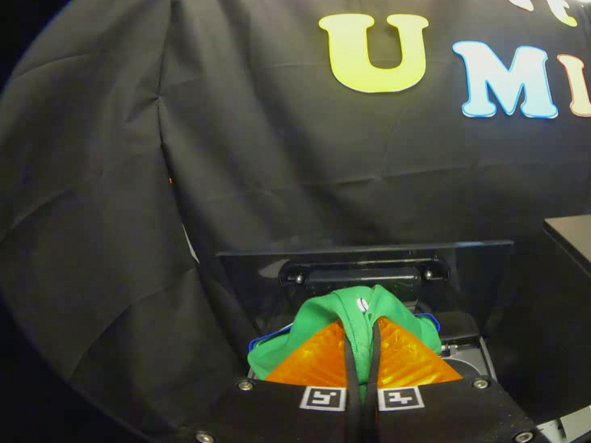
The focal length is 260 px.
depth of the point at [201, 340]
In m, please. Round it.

0.68 m

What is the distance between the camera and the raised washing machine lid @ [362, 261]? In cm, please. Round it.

29 cm

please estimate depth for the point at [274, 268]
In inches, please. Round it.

12 in

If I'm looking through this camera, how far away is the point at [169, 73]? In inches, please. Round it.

21 in

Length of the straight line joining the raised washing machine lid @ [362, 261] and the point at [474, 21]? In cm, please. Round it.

94 cm

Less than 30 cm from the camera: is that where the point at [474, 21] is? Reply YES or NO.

NO

